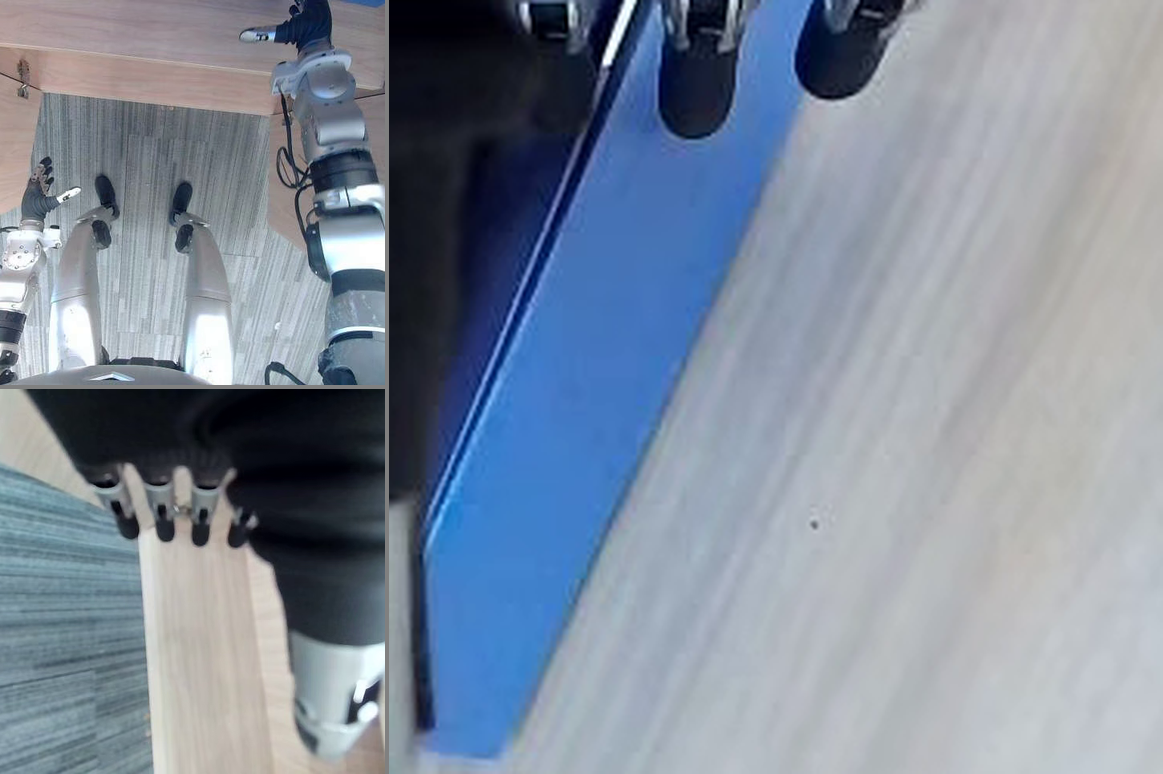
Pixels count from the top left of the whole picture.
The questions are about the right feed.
For this image, is point [607, 707] less than 400 millimetres away from the camera?
Yep
Estimate the real-world distance between the blue folder @ [595, 335] and point [607, 707]. I need it in mm. Roughly is fine. Say it as you would aloud.
Eighty-eight millimetres
For this image, determine the depth of point [644, 298]. I need it in mm. Roughly is fine. Say it as you would aloud.
One hundred ninety-eight millimetres
How much distance separates the camera from the blue folder @ [595, 335] (mm)? Roughly is fine. Say it as you would aloud.
One hundred ninety-four millimetres
Give me the range from the camera to point [1140, 593]. I need it in mm. Roughly is fine. Say it as you would aloud.
One hundred forty-three millimetres
what depth is point [711, 88] at
I need it in mm. Roughly is fine. Say it as you would aloud.
One hundred sixty-five millimetres
What distance separates point [610, 669] from the camera (mm)? Roughly is fine. Say it as you would aloud.
Two hundred nineteen millimetres
